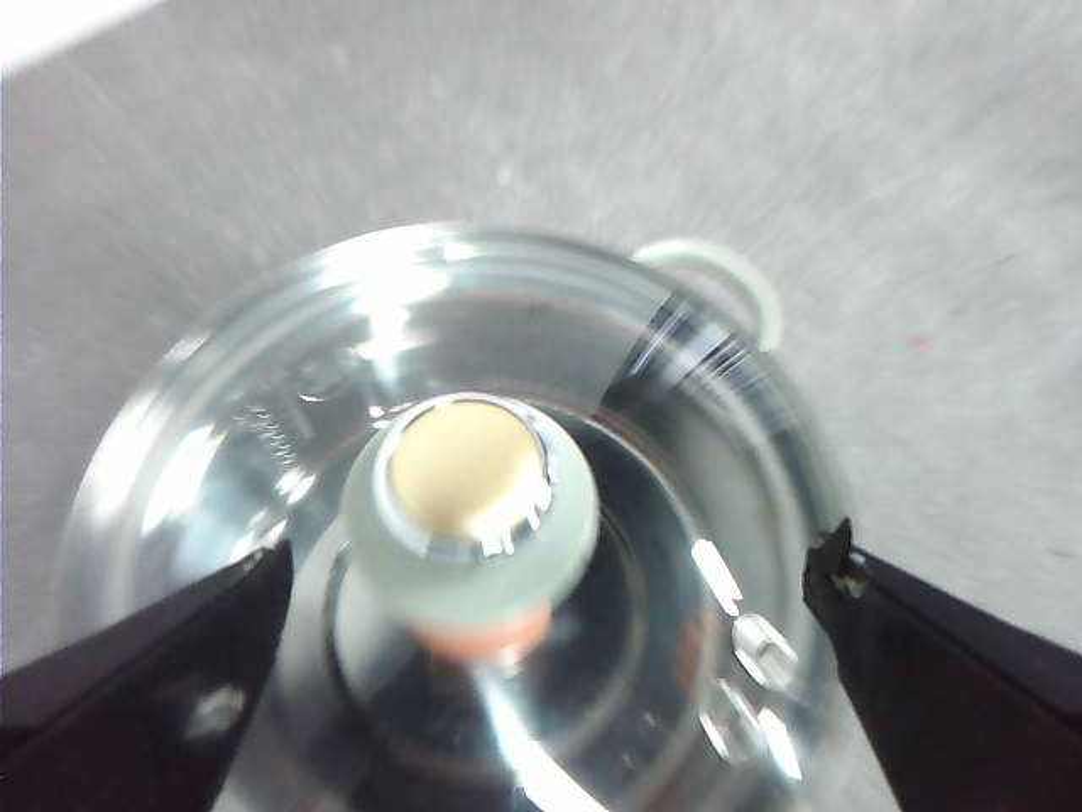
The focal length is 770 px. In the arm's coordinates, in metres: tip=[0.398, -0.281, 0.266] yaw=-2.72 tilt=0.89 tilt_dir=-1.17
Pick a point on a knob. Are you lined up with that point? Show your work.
Knob: pixel (470, 496)
Spot straight below the gripper: (543, 750)
Gap right in the picture ~ -0.020 m
Gap up in the picture ~ 0.033 m
Picture right, in the arm's axes = (cos(yaw), sin(yaw)) = (cos(-2.72), sin(-2.72)) = (-0.912, -0.409)
Picture up, in the arm's axes = (-sin(yaw), cos(yaw)) = (0.409, -0.912)
Move = gap right * picture right + gap up * picture up = -0.020 * (-0.912, -0.409) + 0.033 * (0.409, -0.912) = (0.032, -0.022) m
Target = tip + move = (0.398, -0.281) + (0.032, -0.022) = (0.430, -0.303) m
Length of the move = sqrt(0.032**2 + (-0.022)**2) = 0.039 m
Lined up (within 0.02 m)? 0.039 >= 0.02, so no
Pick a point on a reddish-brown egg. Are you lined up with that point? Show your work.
Reddish-brown egg: pixel (480, 636)
Spot straight below the gripper: (543, 750)
Gap right in the picture ~ -0.018 m
Gap up in the picture ~ 0.008 m
Picture right, in the arm's axes = (cos(yaw), sin(yaw)) = (cos(-2.72), sin(-2.72)) = (-0.912, -0.409)
Picture up, in the arm's axes = (-sin(yaw), cos(yaw)) = (0.409, -0.912)
Move = gap right * picture right + gap up * picture up = -0.018 * (-0.912, -0.409) + 0.008 * (0.409, -0.912) = (0.020, 0.000) m
Target = tip + move = (0.398, -0.281) + (0.020, 0.000) = (0.418, -0.281) m
Length of the move = sqrt(0.020**2 + 0.000**2) = 0.02000 m
Lined up (within 0.02 m)? 0.02000 >= 0.02, so no
